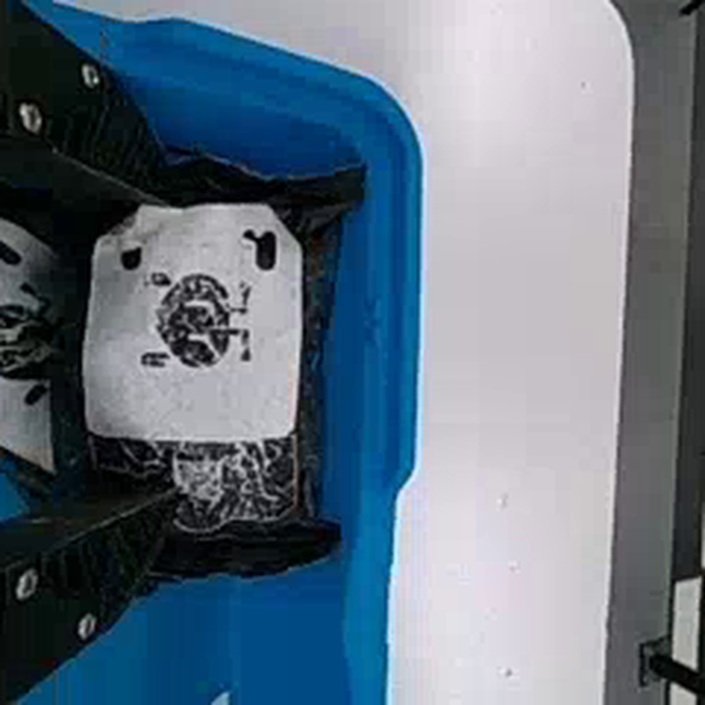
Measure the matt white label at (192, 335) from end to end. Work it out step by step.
Physical span ≈ 6.1 cm
Edge pixels: (192, 210), (192, 439)
Span in the image = 439 - 210 = 229 px
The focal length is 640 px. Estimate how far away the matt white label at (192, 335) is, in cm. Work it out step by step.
Distance = focal length · physical span / span in the image = 640 · 6.1 / 229 = 17.0 cm
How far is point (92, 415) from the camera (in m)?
0.17
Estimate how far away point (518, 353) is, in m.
0.31
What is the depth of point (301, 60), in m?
0.17
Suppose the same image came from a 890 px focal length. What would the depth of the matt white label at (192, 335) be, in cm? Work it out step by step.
Distance = focal length · physical span / span in the image = 890 · 6.1 / 229 = 23.7 cm
